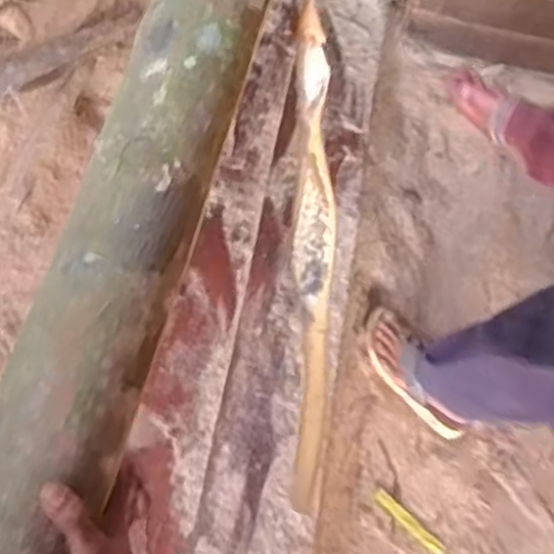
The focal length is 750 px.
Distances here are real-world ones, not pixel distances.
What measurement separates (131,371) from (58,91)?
100.7cm

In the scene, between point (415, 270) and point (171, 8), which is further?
point (415, 270)

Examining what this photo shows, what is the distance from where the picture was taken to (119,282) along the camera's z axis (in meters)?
0.64

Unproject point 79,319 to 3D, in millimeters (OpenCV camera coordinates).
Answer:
(-166, 33, 625)

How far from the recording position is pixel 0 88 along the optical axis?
1425 mm

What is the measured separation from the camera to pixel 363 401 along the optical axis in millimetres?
1545

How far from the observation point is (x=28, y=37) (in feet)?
4.83

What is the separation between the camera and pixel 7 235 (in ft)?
4.61

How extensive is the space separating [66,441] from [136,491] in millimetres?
754

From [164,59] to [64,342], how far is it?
28.7 centimetres

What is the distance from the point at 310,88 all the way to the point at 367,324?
0.84 metres

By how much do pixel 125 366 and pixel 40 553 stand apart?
0.14 metres

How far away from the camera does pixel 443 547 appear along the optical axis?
1535 millimetres

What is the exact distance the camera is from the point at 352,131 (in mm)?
1646

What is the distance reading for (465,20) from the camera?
1.72m

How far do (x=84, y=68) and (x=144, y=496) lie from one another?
82.7 centimetres

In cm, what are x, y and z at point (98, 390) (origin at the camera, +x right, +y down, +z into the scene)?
(-14.5, 8.8, 61.8)

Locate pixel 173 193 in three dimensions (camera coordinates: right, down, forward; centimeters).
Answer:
(-9.5, -7.6, 66.9)

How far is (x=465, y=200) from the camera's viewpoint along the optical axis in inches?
70.32
